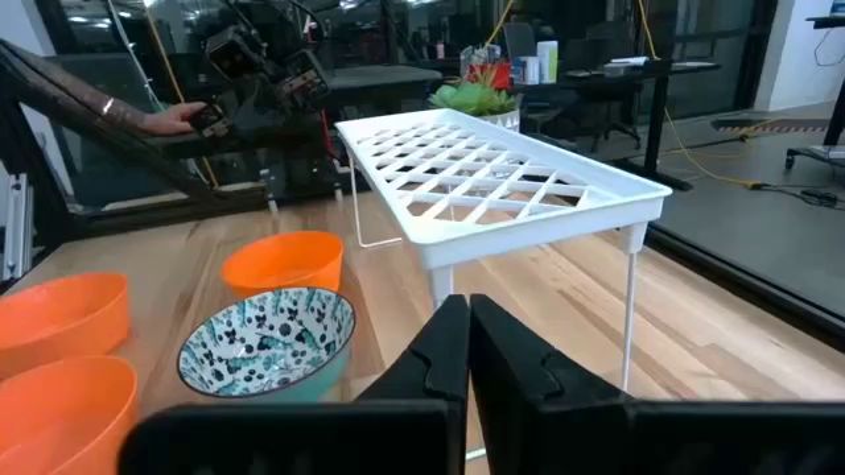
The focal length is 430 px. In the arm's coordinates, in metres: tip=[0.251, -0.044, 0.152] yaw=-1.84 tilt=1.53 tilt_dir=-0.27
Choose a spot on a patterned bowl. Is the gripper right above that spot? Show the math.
Patterned bowl: at (266, 354)
Where the gripper would land: below the picture
Offset right in the picture ≈ -0.156 m
Offset up in the picture ≈ 0.183 m
Picture right, in the arm's axes = (cos(yaw), sin(yaw)) = (cos(-1.84), sin(-1.84)) = (-0.266, -0.964)
Picture up, in the arm's axes = (-sin(yaw), cos(yaw)) = (0.964, -0.266)
Move = offset right × picture right + offset up × picture up = -0.156 × (-0.266, -0.964) + 0.183 × (0.964, -0.266) = (0.218, 0.102) m
New position = tip + move = (0.251, -0.044) + (0.218, 0.102) = (0.469, 0.058) m
Distance to move = √(0.218² + 0.102²) = 0.241 m
Lined up (within 0.02 m)? 0.241 ≥ 0.02, so no
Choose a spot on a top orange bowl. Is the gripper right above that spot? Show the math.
Top orange bowl: at (295, 259)
Where the gripper would land: below the picture
Offset right in the picture ≈ -0.177 m
Offset up in the picture ≈ 0.342 m
Picture right, in the arm's axes = (cos(yaw), sin(yaw)) = (cos(-1.84), sin(-1.84)) = (-0.266, -0.964)
Picture up, in the arm's axes = (-sin(yaw), cos(yaw)) = (0.964, -0.266)
Move = offset right × picture right + offset up × picture up = -0.177 × (-0.266, -0.964) + 0.342 × (0.964, -0.266) = (0.377, 0.080) m
New position = tip + move = (0.251, -0.044) + (0.377, 0.080) = (0.628, 0.036) m
Distance to move = √(0.377² + 0.080²) = 0.385 m
Lined up (within 0.02 m)? 0.385 ≥ 0.02, so no
